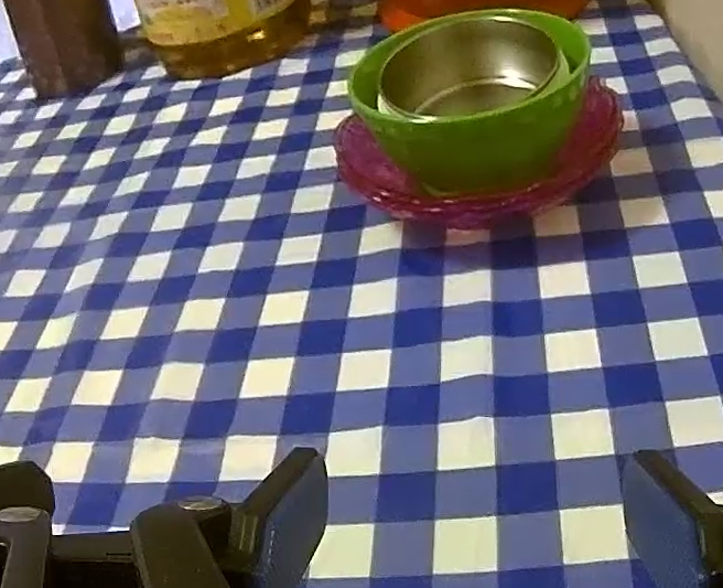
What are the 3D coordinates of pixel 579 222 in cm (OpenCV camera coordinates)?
(13.3, -4.4, 49.4)

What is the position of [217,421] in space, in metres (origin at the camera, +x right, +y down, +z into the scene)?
(-0.078, 0.068, 0.434)

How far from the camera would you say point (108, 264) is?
57.5 cm

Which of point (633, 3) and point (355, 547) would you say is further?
point (633, 3)

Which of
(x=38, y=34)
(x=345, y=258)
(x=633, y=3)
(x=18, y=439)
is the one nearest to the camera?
(x=18, y=439)

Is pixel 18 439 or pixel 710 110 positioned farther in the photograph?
pixel 710 110

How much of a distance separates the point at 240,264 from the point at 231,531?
17.61 inches

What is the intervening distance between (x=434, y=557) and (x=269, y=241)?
27.2 centimetres

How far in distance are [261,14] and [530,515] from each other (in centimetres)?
55.7

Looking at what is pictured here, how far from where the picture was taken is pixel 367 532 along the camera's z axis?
360 millimetres

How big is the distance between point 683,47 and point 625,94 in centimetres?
11.0

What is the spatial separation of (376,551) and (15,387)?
274 millimetres

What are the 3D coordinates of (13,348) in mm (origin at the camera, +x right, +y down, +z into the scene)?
(-238, 37, 527)

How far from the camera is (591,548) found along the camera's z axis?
32.7cm

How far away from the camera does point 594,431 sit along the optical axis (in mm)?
373

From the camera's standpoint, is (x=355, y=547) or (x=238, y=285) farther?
(x=238, y=285)

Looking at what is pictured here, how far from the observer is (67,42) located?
808mm

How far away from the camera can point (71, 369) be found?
495 millimetres

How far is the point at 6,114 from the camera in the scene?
2.734ft

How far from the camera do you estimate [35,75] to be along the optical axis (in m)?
0.83

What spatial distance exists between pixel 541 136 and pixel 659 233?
96 millimetres

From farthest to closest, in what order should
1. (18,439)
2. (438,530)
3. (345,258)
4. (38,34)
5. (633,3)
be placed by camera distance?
(38,34)
(633,3)
(345,258)
(18,439)
(438,530)

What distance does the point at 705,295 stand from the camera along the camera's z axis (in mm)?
422
